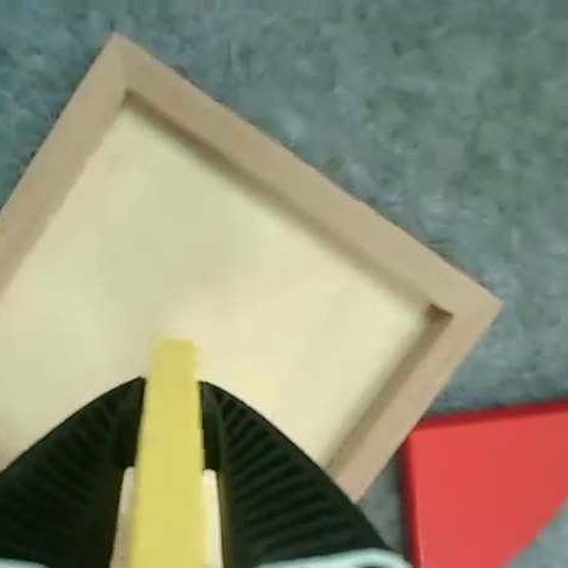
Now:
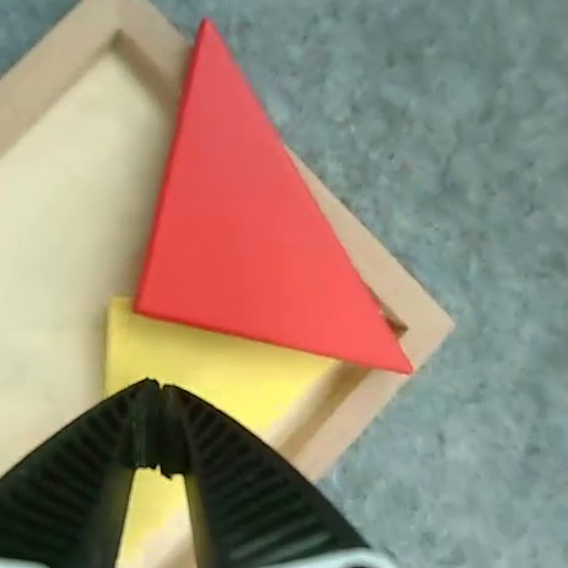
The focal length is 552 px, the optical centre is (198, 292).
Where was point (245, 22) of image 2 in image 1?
[249, 49]
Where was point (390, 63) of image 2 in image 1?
[398, 51]
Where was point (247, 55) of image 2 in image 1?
[253, 78]
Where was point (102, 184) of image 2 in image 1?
[139, 231]
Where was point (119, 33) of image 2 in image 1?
[128, 90]
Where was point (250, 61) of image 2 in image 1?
[258, 83]
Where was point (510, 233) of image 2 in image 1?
[550, 197]
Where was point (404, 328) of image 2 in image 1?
[449, 314]
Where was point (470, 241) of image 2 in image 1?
[508, 213]
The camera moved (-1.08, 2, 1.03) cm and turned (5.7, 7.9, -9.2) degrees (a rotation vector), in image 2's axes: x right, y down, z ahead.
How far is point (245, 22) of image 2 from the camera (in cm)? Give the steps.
Match in image 1: (249, 49)
Lens distortion: small
With the camera's turn undone = (249, 49) rotated by (-5.7, -7.9, 9.2) degrees = (205, 118)
Parallax in y = 118 - 22 = 96 px
Pixels from centre = 118 - 292 = -174 px
Depth = (focal length * move down - pixels from centre * move ahead) / parallax = (552 * 2 - (-174) * 1.03) / 96 = (1104 - (-179.22)) / 96 = 1283.22 / 96 = 13.4 cm
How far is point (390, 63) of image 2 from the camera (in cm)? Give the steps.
Match in image 1: (398, 51)
Lens distortion: small
With the camera's turn undone = (398, 51) rotated by (-5.7, -7.9, 9.2) degrees = (339, 148)
Parallax in y = 148 - 63 = 85 px
Pixels from centre = 148 - 292 = -144 px
Depth = (focal length * move down - pixels from centre * move ahead) / parallax = (552 * 2 - (-144) * 1.03) / 85 = (1104 - (-148.32)) / 85 = 1252.32 / 85 = 14.7 cm
